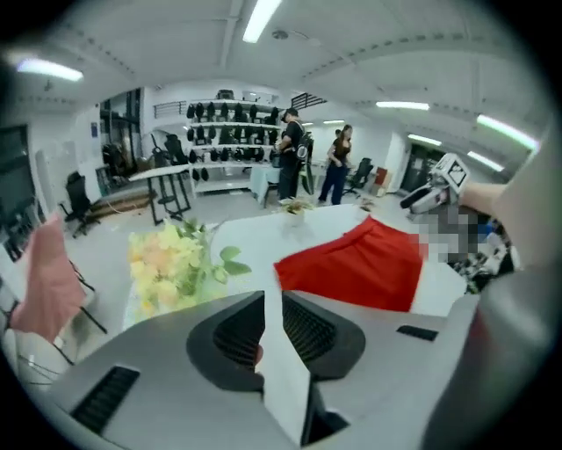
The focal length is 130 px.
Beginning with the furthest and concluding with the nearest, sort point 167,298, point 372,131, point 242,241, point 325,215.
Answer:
1. point 372,131
2. point 325,215
3. point 242,241
4. point 167,298

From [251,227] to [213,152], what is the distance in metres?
2.620

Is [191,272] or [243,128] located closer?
[191,272]

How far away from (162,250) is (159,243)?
14 mm

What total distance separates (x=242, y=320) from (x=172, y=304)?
121 mm

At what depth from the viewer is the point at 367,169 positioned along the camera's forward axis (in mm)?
2867

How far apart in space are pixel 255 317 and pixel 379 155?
5389 mm

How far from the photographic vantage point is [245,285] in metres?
0.206

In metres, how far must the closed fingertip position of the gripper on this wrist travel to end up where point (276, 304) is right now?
0.102

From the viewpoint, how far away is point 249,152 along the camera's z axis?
2.586m

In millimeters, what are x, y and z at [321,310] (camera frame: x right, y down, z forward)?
(26, 52, 70)

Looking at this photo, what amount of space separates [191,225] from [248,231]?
142mm

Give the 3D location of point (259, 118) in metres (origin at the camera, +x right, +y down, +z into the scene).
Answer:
(-0.382, -2.165, 2.246)

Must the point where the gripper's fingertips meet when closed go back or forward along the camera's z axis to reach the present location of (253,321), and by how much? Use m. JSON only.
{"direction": "back", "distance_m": 0.022}

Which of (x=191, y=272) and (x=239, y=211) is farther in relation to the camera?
(x=239, y=211)

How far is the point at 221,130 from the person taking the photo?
6.810ft

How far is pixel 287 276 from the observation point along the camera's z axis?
213mm

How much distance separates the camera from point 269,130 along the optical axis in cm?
243.2

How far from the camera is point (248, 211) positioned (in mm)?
2139

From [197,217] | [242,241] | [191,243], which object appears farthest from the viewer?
[197,217]

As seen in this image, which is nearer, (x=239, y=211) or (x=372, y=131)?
(x=239, y=211)

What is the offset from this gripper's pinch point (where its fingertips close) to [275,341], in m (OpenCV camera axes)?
(-0.012, 0.098, 0.029)

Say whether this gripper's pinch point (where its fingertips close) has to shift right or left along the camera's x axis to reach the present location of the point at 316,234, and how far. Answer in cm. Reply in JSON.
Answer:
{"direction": "right", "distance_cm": 9.7}

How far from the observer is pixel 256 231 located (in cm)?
33.9

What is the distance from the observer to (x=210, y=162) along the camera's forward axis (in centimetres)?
233.7

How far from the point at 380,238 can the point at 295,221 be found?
0.235 metres

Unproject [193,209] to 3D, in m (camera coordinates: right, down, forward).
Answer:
(-1.436, -0.257, 2.015)
